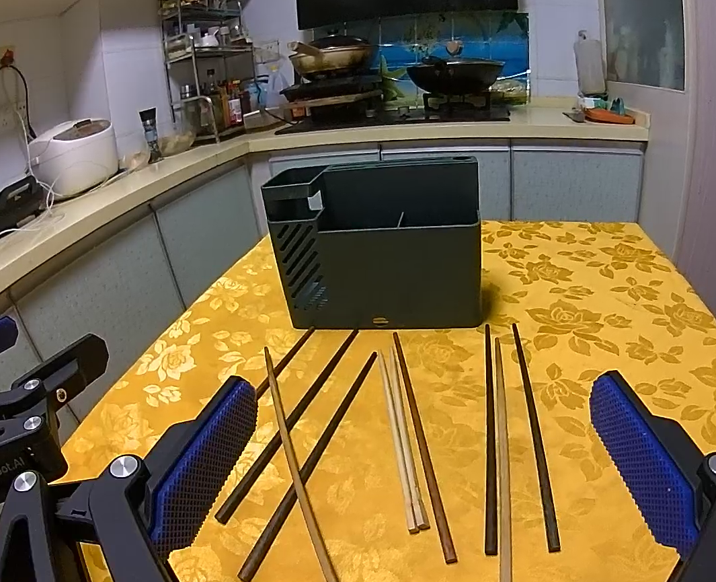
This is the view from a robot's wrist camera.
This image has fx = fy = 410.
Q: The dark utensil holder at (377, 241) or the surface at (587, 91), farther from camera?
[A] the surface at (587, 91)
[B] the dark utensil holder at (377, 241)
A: [A]
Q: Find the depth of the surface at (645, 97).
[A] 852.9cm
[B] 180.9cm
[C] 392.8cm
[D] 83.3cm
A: [D]
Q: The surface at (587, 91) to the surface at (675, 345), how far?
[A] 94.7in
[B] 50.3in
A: [B]
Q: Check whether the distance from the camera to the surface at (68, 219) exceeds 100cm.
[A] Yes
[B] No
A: [B]
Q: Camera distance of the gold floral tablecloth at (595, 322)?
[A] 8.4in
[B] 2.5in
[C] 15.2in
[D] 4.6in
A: [C]
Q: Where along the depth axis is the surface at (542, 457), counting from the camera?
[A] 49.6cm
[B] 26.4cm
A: [B]
